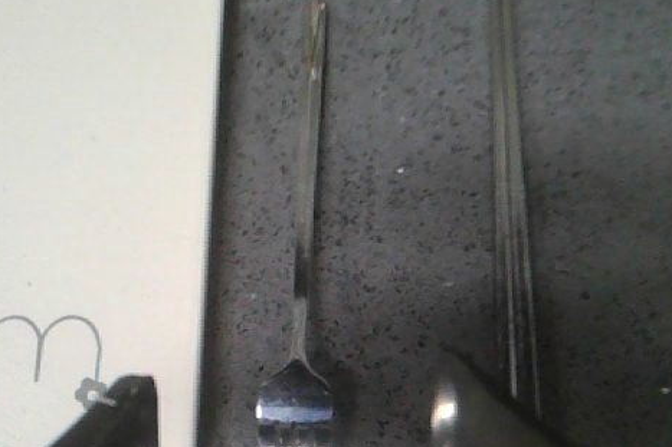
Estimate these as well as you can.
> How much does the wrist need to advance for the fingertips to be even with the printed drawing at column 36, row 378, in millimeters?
121 millimeters forward.
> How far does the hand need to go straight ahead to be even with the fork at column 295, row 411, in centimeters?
About 9.7 centimeters.
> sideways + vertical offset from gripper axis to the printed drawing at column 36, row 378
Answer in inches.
The sideways and vertical offset from the gripper's axis to the printed drawing at column 36, row 378 is 3.7 inches to the left and 2.7 inches down.
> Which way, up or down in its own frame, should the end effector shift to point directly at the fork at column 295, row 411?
To aim directly at the fork at column 295, row 411, the end effector must shift, in its own frame, down.
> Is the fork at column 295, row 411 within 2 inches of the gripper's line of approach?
nope
